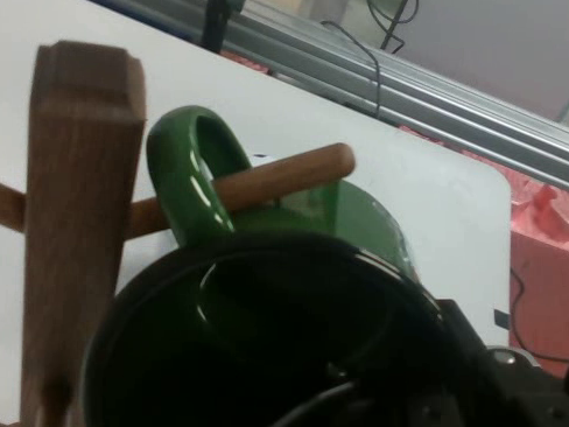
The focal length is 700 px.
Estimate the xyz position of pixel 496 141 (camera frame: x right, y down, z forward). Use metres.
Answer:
(0.284, -0.096, 0.938)

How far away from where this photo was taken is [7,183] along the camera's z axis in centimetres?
54.5

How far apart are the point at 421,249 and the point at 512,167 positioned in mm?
407

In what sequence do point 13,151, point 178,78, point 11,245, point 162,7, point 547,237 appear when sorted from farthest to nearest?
1. point 547,237
2. point 162,7
3. point 178,78
4. point 13,151
5. point 11,245

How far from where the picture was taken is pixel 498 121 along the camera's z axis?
36.08 inches

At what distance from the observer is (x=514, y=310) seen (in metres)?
1.249

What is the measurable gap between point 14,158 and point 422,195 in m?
0.363

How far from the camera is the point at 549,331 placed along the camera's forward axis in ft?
4.161

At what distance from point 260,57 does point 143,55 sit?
0.819 ft

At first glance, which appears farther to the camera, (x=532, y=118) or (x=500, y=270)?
(x=532, y=118)

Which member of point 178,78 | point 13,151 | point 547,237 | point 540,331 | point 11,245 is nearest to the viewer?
point 11,245

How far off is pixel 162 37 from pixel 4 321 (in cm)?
37.6

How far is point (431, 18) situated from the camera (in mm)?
1056

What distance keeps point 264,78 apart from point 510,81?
52.7cm

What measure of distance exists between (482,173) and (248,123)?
25.0 cm

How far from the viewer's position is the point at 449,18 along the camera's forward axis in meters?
1.051

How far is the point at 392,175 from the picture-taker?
26.94 inches

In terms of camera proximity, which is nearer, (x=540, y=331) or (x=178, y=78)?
(x=178, y=78)

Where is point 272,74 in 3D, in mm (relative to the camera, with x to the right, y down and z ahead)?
(-16, -189, 953)

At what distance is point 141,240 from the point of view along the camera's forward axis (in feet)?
1.763

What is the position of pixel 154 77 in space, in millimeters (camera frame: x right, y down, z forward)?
(-125, -131, 685)

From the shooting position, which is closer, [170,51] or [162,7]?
[170,51]

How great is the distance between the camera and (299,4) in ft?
3.184
